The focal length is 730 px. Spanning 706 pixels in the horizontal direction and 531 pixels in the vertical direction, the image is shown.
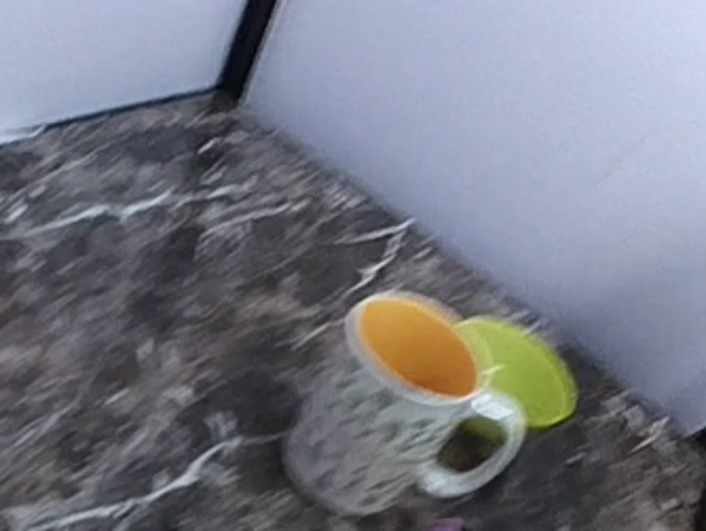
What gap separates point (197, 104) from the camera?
83.5 centimetres

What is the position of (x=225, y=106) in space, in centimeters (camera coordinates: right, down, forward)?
(-15.1, -19.4, 85.8)

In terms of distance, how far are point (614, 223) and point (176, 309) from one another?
0.48 m

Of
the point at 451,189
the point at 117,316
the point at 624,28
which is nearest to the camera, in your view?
the point at 117,316

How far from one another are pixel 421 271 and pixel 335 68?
303 millimetres

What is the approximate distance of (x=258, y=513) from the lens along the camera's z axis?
0.42 metres

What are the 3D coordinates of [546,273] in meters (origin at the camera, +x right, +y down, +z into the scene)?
(0.220, 0.007, 0.811)

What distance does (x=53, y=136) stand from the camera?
0.67 metres

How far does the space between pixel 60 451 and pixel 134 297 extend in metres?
0.16

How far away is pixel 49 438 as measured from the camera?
40.0 centimetres

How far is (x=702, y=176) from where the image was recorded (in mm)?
693

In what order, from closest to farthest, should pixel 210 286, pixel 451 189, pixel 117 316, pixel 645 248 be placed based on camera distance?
pixel 117 316, pixel 210 286, pixel 645 248, pixel 451 189

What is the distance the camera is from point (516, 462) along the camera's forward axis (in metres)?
0.56

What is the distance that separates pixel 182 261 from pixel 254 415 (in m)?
0.17

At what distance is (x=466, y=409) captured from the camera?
0.40 m

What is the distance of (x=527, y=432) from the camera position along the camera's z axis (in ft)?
1.95

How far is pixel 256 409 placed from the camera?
19.37 inches

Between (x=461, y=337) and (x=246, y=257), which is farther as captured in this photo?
(x=246, y=257)

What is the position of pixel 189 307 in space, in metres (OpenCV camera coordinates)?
(-0.125, 0.032, 0.545)

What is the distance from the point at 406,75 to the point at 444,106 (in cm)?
5.9

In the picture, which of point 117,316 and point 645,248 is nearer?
point 117,316

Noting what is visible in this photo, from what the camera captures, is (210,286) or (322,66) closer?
(210,286)

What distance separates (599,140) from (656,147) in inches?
2.44
